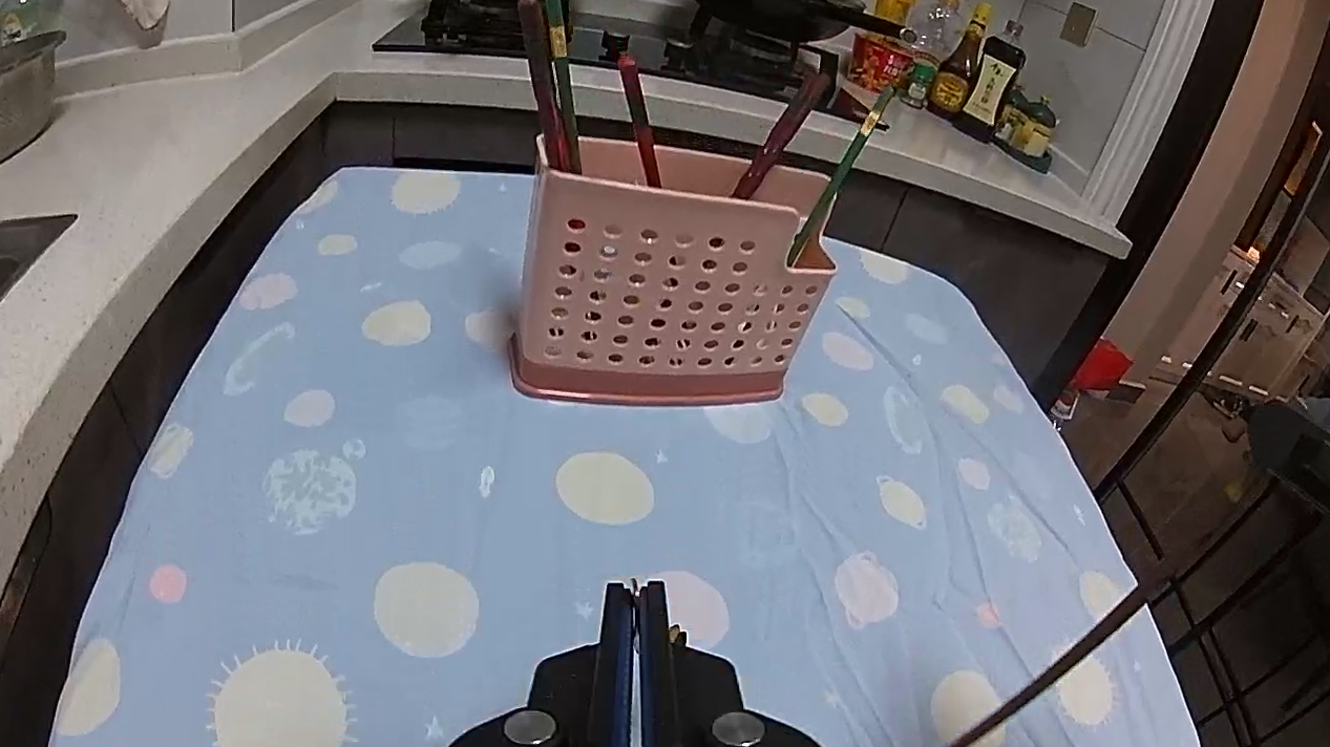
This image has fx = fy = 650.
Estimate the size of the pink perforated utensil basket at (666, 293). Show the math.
True size ≈ 15.9 cm
Edge pixels: (660, 404), (693, 151)
Size in pixels = √((693 - 660)² + (404 - 151)²) = 255 px
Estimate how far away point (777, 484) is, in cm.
38.2
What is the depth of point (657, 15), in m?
1.103
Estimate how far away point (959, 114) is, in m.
1.068
